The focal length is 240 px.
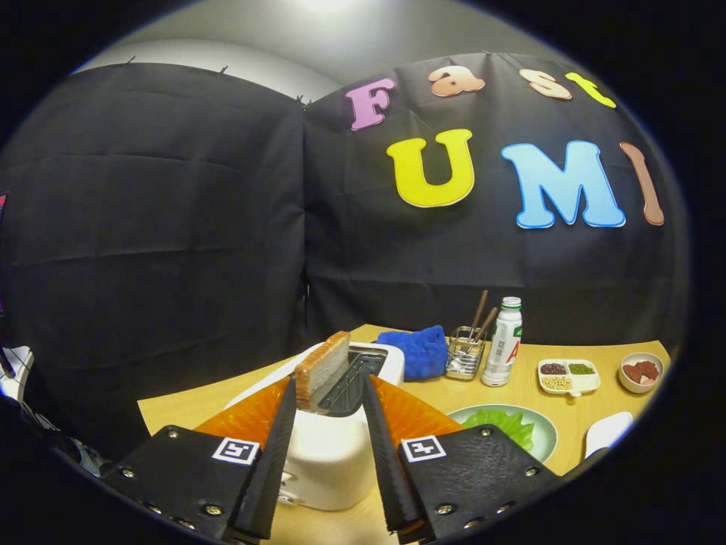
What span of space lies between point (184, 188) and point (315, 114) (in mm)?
830

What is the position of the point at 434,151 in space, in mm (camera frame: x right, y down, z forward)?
(256, -464, 704)

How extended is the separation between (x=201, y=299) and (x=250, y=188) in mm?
521

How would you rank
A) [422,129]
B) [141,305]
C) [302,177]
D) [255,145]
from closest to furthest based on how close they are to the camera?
[141,305] < [422,129] < [255,145] < [302,177]

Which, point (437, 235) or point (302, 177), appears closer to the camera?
point (437, 235)

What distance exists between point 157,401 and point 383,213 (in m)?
0.90

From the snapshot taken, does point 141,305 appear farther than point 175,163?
No

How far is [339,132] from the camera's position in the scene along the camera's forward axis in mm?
938

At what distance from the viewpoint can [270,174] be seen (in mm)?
898

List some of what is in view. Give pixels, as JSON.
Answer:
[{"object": "wooden bench", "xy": [566, 420]}, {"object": "leafy greens", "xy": [502, 425]}]

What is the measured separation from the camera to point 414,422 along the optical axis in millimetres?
85

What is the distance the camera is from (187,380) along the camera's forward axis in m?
0.61

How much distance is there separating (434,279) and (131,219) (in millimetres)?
982

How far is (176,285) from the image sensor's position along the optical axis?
24.10 inches

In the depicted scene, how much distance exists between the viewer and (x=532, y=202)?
1.736ft

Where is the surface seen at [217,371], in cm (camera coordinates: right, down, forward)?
(-53.0, 42.7, 71.6)

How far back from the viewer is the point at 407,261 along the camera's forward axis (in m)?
0.79

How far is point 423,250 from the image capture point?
759 millimetres
